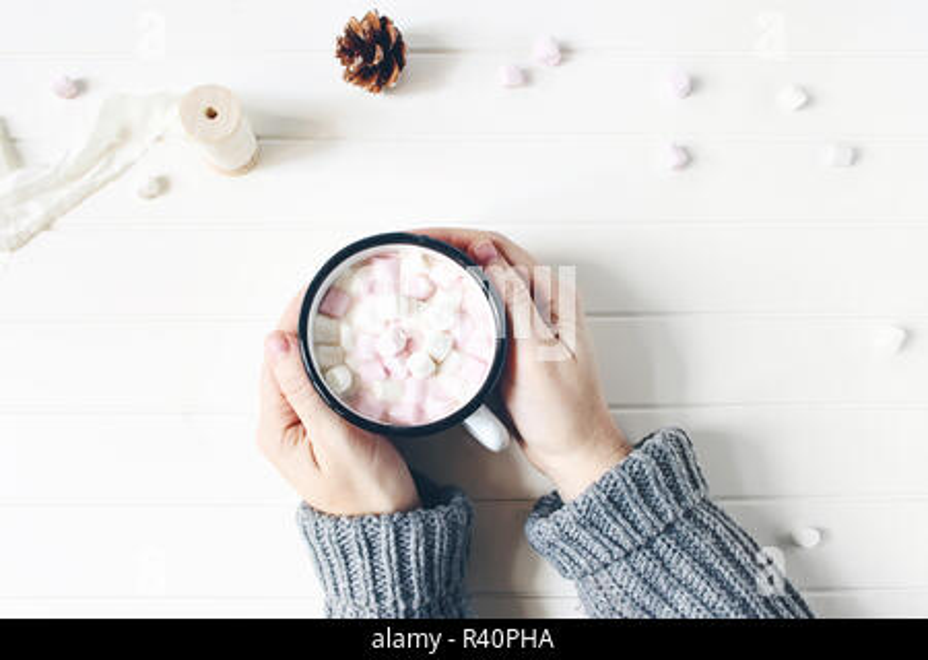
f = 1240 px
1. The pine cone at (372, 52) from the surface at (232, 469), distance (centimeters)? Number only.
23.6
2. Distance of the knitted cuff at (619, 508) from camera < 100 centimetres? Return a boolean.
true
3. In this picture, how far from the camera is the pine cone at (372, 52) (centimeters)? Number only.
65.8
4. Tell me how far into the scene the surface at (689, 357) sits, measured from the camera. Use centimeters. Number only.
67.6
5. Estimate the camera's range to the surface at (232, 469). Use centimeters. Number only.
67.1
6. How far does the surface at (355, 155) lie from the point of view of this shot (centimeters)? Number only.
67.3
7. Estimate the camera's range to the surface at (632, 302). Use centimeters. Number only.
67.5
